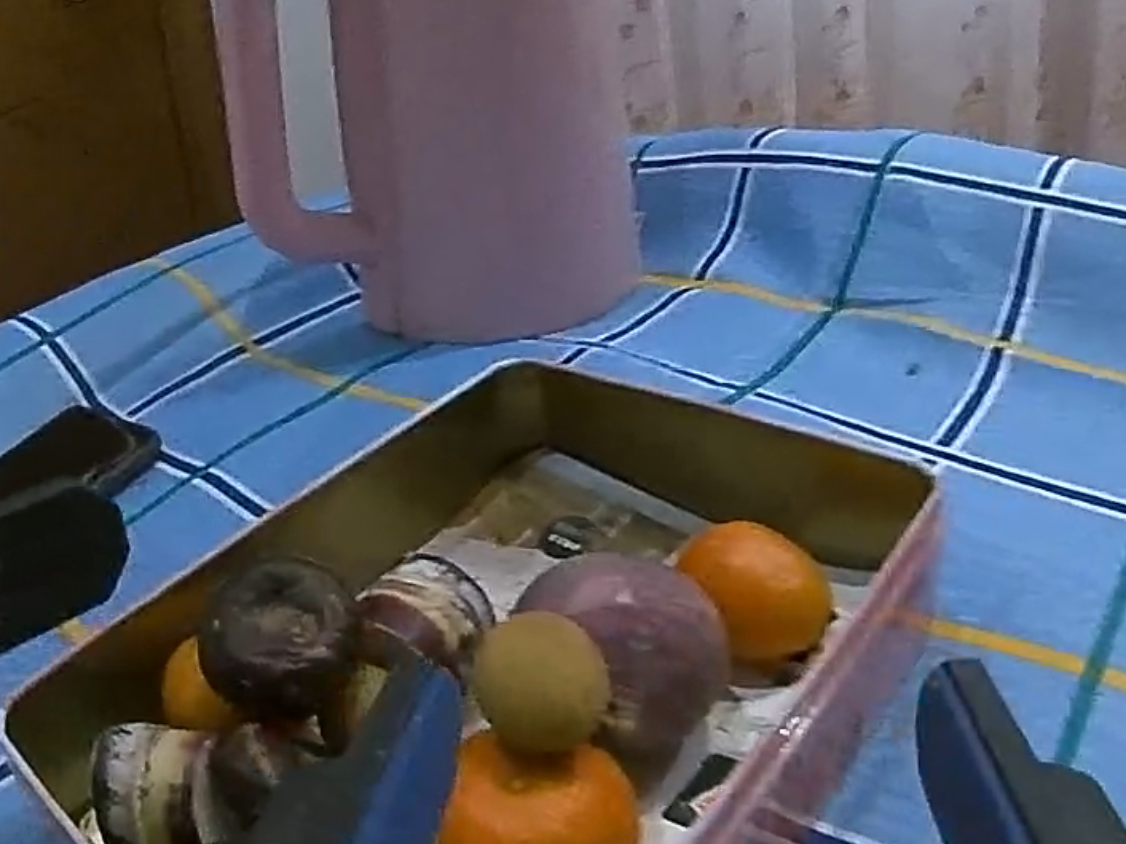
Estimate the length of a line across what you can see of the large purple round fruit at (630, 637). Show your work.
Actual size ≈ 4.8 cm
Opposite edges: (573, 555), (697, 733)
Size in pixels = √((697 - 573)² + (733 - 555)²) = 217 px
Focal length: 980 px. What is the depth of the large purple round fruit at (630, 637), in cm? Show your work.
Depth = focal length · actual size / size in pixels = 980 · 4.8 / 217 = 21.7 cm
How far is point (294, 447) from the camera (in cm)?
35.4
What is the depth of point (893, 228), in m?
0.43
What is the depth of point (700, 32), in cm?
105.2
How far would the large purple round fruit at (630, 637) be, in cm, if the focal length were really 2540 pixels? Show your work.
Depth = focal length · actual size / size in pixels = 2540 · 4.8 / 217 = 56.2 cm
